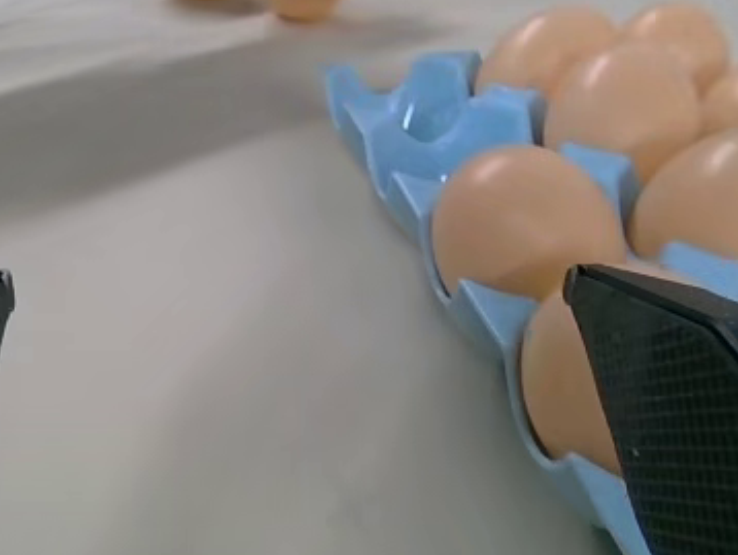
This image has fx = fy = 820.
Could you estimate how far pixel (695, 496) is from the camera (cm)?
8.2 cm

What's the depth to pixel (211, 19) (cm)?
39.9 cm

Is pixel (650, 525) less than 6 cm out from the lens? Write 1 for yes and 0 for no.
0

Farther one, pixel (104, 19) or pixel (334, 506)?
Pixel (104, 19)

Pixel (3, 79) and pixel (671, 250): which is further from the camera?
Pixel (3, 79)

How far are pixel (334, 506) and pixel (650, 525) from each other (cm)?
9.4 cm

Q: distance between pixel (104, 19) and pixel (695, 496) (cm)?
38.3 cm

